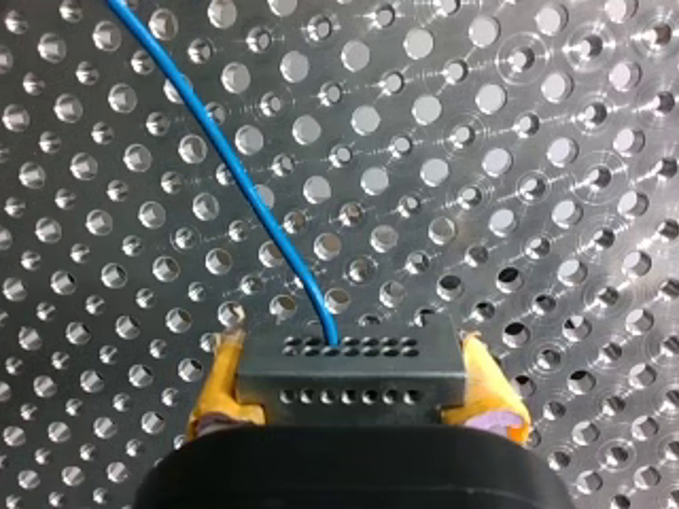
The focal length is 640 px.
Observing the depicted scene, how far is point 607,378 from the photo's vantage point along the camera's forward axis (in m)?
0.222

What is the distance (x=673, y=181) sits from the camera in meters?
0.204

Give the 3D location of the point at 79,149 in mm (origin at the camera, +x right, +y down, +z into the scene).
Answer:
(-90, -36, 224)

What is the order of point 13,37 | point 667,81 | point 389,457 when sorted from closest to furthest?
point 389,457 → point 667,81 → point 13,37

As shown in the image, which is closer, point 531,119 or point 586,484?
point 531,119

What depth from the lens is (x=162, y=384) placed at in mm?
244

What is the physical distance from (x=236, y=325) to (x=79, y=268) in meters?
0.061

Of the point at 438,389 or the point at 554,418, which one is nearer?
the point at 438,389

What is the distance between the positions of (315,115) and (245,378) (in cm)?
11.7

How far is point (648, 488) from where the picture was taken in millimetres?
231

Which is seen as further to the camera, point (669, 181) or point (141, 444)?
point (141, 444)

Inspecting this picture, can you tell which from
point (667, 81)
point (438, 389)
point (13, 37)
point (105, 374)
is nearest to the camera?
point (438, 389)

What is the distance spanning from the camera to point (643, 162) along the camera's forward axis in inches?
8.00

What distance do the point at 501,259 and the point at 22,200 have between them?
171mm

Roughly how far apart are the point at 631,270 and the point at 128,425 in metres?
0.194

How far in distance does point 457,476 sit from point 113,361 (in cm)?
19.5

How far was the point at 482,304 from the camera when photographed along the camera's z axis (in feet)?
0.737

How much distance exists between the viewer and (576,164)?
206 millimetres

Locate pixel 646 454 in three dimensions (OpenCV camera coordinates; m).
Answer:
(0.110, 0.072, 0.227)

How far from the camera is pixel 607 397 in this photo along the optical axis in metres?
0.224

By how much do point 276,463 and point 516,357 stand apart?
0.524 feet

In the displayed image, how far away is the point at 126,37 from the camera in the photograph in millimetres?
213

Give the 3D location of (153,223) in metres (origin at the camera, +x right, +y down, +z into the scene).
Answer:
(-0.066, -0.011, 0.228)
